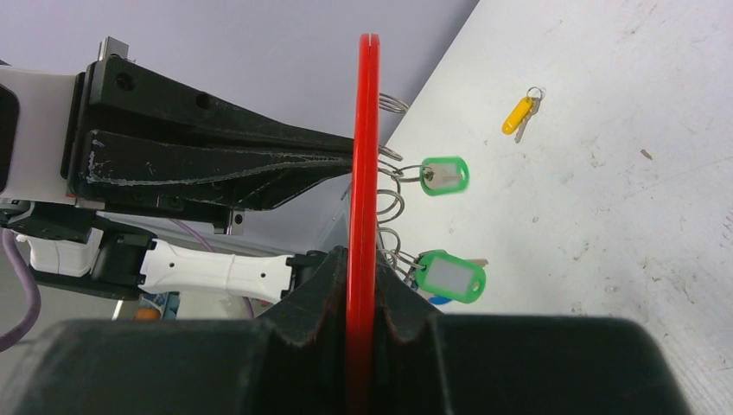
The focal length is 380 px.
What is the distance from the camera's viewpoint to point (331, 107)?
0.68m

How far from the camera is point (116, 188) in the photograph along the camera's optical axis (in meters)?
0.16

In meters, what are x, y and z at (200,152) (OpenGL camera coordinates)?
(-0.076, 0.025, -0.173)

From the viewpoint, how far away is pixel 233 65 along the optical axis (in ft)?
1.99

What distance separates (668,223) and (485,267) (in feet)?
0.59

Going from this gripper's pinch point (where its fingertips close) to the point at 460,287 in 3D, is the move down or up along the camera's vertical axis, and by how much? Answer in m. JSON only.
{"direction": "down", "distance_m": 0.021}

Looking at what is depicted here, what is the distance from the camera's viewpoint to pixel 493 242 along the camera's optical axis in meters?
0.42

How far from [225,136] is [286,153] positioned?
0.097 feet

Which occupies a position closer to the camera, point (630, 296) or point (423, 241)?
point (630, 296)

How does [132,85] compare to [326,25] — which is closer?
[132,85]

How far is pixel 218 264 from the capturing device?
0.51 metres

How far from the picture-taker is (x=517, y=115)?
1.420 ft

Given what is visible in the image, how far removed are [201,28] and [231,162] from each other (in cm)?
49.6

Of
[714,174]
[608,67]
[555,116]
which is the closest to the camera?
[714,174]

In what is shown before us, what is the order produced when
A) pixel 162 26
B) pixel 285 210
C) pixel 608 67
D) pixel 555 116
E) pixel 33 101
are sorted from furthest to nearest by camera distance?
pixel 285 210 > pixel 162 26 > pixel 555 116 > pixel 608 67 > pixel 33 101

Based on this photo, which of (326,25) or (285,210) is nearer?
(326,25)

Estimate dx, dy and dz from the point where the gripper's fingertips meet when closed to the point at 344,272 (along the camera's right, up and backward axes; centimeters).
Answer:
(-0.3, -0.2, 3.5)

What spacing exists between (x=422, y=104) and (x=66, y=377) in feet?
2.16

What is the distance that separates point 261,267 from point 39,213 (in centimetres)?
29.4

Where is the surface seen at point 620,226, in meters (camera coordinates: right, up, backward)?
(0.209, -0.016, -0.303)

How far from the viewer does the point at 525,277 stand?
0.37 m

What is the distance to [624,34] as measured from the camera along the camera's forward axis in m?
0.34

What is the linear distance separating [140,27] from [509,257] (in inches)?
23.64

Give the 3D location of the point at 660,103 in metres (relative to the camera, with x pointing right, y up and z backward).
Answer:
(0.241, 0.084, -0.301)

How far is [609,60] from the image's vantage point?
0.35 metres

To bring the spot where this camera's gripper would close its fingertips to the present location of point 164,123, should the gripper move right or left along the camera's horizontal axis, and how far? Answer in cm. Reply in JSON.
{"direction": "left", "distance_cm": 8.7}

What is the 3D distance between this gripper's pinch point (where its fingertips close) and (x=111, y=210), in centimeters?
11.8
